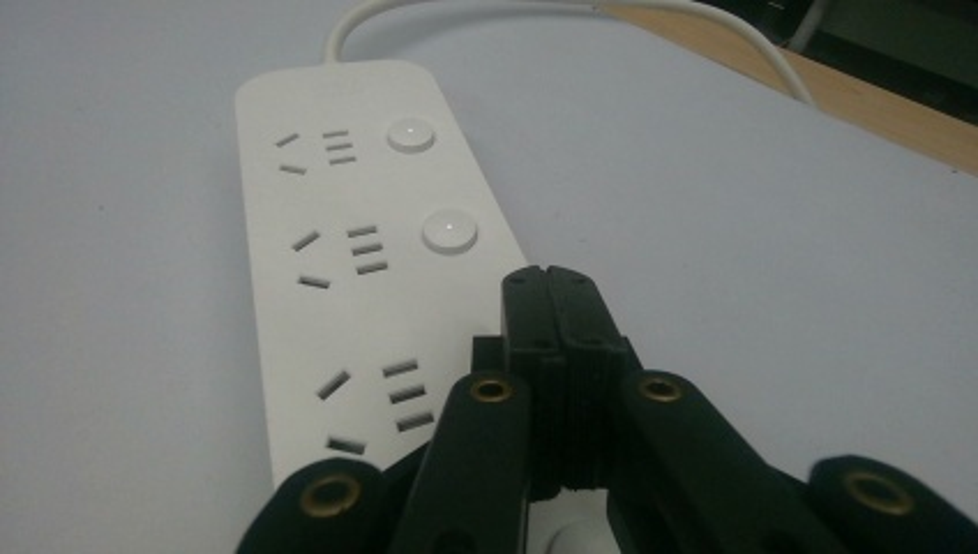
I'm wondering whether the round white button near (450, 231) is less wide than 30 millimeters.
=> Yes
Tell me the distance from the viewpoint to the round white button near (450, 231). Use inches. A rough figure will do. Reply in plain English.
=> The round white button near (450, 231) lies at roughly 5 inches from the camera.
